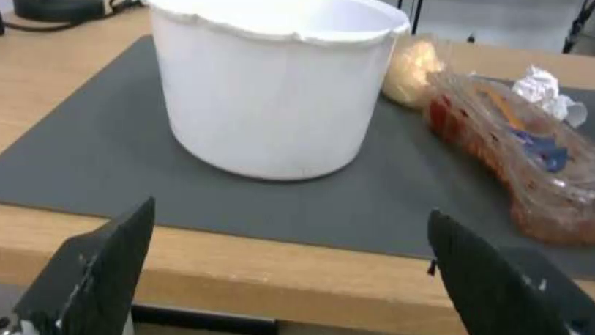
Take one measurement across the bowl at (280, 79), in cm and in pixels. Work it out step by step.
Actual size ≈ 18.1 cm
Endpoints: (154, 47), (376, 104)
Size in the image = √((376 - 154)² + (104 - 47)²) = 229 px
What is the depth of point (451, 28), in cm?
278.9
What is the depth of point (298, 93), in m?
0.247
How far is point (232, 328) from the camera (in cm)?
121.6
